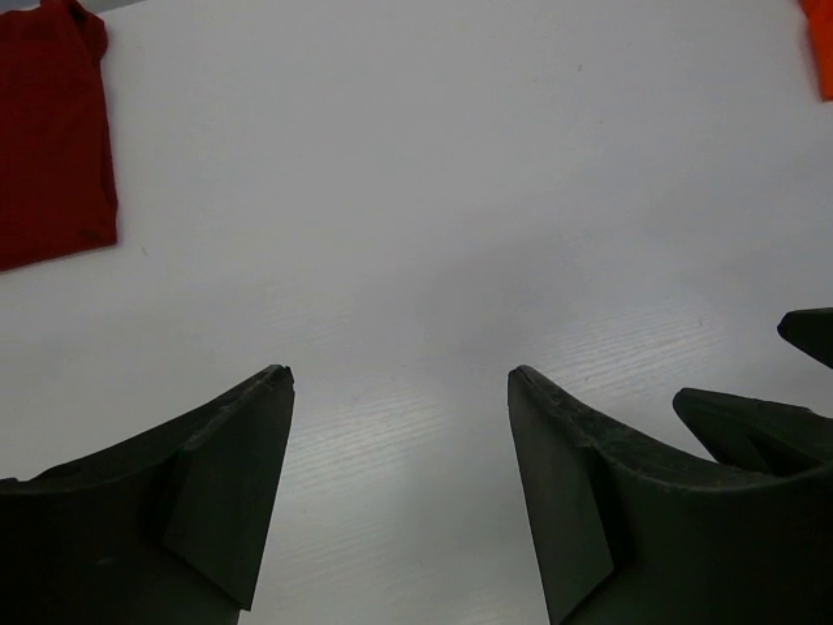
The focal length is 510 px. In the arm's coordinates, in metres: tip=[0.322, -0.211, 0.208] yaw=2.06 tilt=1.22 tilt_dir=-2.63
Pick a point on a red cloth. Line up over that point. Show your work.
Red cloth: pixel (56, 162)
Going straight down, the gripper lands at: (432, 439)
Offset right in the picture ≈ -0.288 m
Offset up in the picture ≈ 0.211 m
Picture right, in the arm's axes = (cos(yaw), sin(yaw)) = (cos(2.06), sin(2.06)) = (-0.470, 0.883)
Picture up, in the arm's axes = (-sin(yaw), cos(yaw)) = (-0.883, -0.470)
Move = offset right × picture right + offset up × picture up = -0.288 × (-0.470, 0.883) + 0.211 × (-0.883, -0.470) = (-0.051, -0.353) m
New position = tip + move = (0.322, -0.211) + (-0.051, -0.353) = (0.271, -0.564) m
Length of the move = √((-0.051)² + (-0.353)²) = 0.357 m
Lined up to begin with (within 0.02 m)? 0.357 ≥ 0.02, so no
